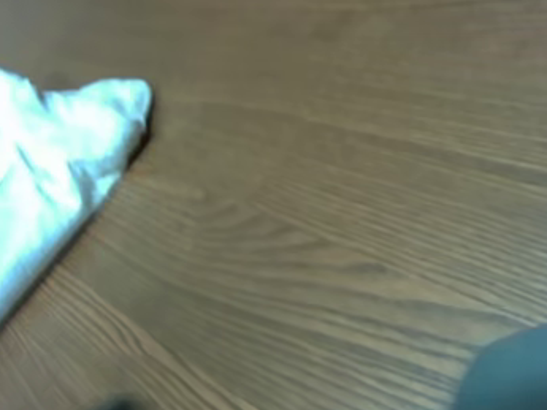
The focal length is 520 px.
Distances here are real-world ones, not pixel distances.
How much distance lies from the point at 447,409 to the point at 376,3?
347 mm

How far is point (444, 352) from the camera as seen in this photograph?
278mm

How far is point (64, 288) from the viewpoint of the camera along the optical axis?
0.476 metres

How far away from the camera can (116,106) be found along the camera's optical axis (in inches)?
20.66

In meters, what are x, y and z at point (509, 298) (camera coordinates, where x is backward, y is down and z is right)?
(-0.275, 0.052, 0.131)

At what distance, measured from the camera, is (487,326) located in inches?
10.77

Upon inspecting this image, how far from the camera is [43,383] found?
42.6 centimetres

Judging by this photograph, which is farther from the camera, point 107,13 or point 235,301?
point 107,13

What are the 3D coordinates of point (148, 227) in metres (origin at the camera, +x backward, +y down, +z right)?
(-0.461, 0.020, -0.110)

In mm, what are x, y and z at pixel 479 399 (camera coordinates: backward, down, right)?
(-257, 102, 108)

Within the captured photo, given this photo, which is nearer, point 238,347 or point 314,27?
point 238,347

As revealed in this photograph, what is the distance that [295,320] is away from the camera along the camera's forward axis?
33.7 centimetres

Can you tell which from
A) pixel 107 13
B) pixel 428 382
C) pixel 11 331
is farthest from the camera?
pixel 107 13

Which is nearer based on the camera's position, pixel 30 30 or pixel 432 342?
pixel 432 342

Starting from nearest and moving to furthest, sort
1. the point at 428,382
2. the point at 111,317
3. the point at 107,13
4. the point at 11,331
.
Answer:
the point at 428,382
the point at 111,317
the point at 11,331
the point at 107,13

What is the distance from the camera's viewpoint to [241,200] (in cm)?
42.0

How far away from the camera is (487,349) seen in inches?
10.54

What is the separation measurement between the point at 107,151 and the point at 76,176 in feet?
0.119

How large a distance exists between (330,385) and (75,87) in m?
0.530

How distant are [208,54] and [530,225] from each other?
382 millimetres

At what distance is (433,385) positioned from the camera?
0.893 feet

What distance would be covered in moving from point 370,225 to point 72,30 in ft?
2.017

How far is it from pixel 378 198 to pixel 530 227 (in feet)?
0.333
